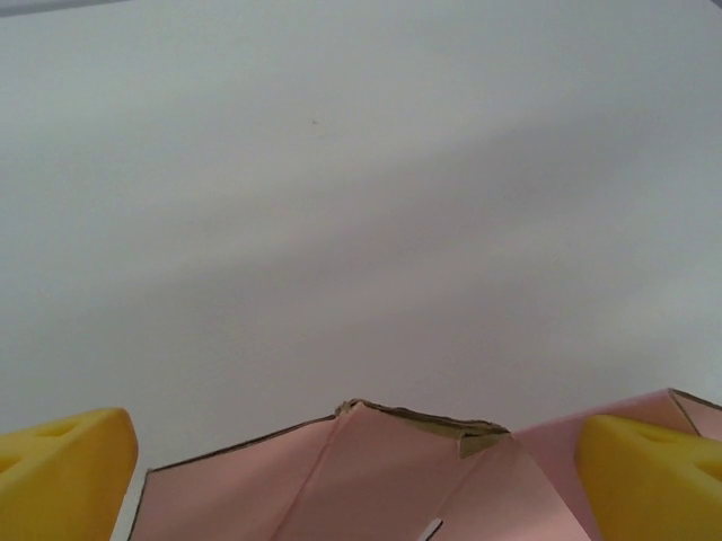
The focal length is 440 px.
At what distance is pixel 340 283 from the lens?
0.274 metres

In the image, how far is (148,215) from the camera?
270mm

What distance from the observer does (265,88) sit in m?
0.337

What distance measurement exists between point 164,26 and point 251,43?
0.068 metres

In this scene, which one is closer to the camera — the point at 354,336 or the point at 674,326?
the point at 354,336

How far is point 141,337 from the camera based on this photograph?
0.778ft

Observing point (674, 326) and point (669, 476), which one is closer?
point (669, 476)

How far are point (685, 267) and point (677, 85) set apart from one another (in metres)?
0.229

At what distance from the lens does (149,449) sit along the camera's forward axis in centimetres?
21.4

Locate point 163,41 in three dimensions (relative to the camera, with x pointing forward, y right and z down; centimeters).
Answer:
(34.0, -15.1, -17.8)

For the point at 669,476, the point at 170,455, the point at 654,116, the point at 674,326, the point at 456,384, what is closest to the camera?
the point at 669,476

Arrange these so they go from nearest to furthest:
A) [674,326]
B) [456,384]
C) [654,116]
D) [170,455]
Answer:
[170,455], [456,384], [674,326], [654,116]

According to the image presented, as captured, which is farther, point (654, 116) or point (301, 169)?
point (654, 116)

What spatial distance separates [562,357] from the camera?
27.9 cm

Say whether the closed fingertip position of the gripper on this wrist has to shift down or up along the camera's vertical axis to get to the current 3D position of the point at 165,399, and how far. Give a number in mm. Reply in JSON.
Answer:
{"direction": "down", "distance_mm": 32}

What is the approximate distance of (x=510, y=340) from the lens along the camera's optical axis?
27.8cm

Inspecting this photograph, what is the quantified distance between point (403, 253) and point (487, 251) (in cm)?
6.2

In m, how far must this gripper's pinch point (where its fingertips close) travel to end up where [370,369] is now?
0.162

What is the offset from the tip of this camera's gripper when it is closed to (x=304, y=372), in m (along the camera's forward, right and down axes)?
(0.152, -0.031, 0.022)

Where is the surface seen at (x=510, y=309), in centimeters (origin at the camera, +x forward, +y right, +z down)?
(28.8, 10.0, 2.5)

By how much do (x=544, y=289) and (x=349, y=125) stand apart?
185 mm

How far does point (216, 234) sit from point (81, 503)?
21.1cm

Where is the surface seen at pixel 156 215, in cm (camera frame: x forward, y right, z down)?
(27.1, -12.4, -3.4)

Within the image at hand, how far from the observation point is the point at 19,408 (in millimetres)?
212

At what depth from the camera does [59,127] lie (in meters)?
0.287

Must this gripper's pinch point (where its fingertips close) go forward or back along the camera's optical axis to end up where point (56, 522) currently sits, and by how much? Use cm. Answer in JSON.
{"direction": "back", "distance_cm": 2.3}
